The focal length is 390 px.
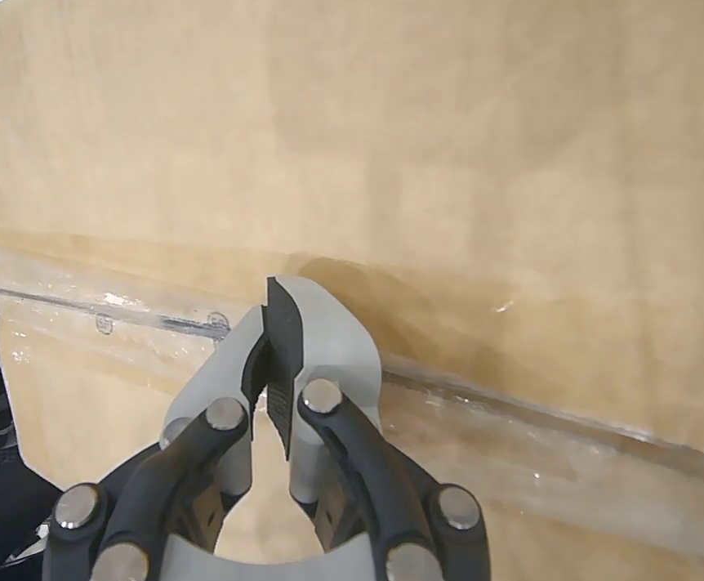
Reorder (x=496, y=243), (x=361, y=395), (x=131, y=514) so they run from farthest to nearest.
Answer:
(x=496, y=243)
(x=361, y=395)
(x=131, y=514)

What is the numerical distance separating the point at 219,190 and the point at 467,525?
134 mm

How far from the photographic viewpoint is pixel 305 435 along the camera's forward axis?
0.254 feet

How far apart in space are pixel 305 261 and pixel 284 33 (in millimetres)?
79

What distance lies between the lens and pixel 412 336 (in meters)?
0.142

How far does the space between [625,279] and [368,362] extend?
74 millimetres

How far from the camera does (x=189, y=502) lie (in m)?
0.073

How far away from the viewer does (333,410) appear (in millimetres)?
78

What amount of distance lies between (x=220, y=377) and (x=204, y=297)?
0.264 feet

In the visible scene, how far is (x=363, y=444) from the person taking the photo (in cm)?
7.9

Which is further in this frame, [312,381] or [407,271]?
[407,271]

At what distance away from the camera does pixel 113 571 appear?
56 millimetres

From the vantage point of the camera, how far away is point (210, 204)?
0.156 metres

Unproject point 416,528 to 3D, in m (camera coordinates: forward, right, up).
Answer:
(0.069, 0.011, -0.041)

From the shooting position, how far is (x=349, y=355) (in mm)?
100

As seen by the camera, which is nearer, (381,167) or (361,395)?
(361,395)

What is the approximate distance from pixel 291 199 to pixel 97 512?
4.27 inches

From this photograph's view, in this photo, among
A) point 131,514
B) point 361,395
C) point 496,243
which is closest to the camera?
point 131,514

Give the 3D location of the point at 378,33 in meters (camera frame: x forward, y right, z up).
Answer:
(0.120, 0.008, 0.076)

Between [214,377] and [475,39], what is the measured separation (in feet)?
0.379

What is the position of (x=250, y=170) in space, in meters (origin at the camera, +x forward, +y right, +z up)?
(0.146, -0.039, 0.043)

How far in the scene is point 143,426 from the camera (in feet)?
0.662

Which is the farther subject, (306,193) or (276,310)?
(306,193)
